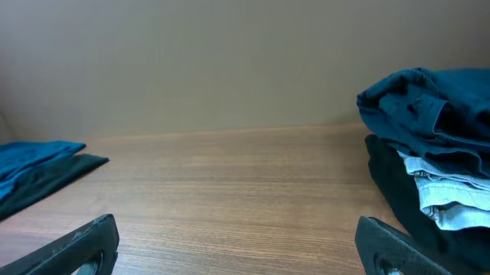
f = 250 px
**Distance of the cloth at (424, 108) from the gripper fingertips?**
Approx. 30.1 cm.

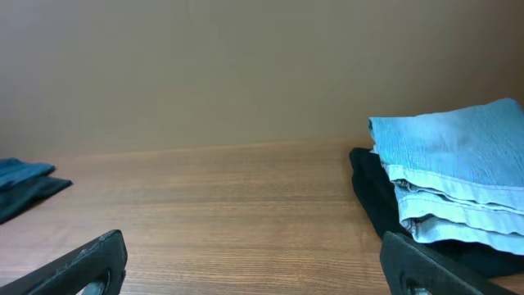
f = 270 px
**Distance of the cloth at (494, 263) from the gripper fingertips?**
Approx. 29.2 cm.

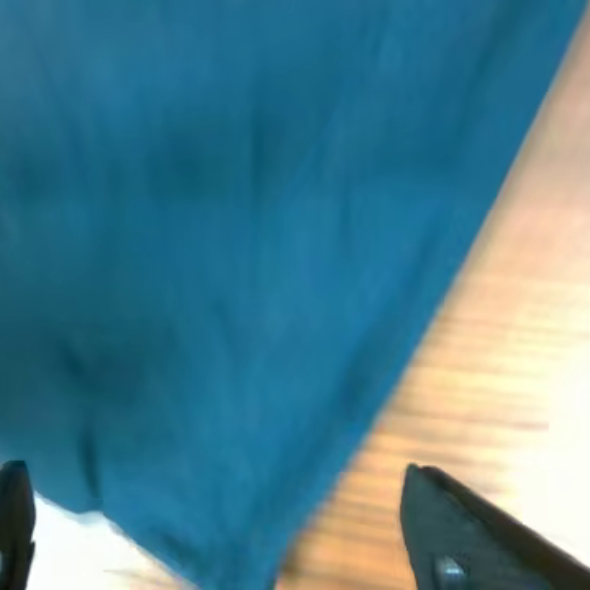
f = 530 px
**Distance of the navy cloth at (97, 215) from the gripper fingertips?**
Approx. 12.0 cm.

